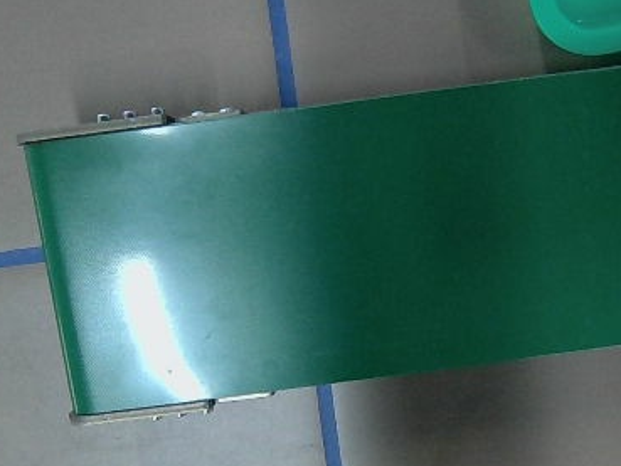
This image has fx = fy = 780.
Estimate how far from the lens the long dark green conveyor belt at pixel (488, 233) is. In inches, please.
16.2 inches.
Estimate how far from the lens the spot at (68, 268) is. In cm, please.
42.5 centimeters.
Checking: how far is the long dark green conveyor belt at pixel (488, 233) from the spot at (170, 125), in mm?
176 millimeters.
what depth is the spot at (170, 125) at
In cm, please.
41.7 centimeters.
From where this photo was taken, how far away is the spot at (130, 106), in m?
0.490 meters.
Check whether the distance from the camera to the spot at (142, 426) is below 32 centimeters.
No.
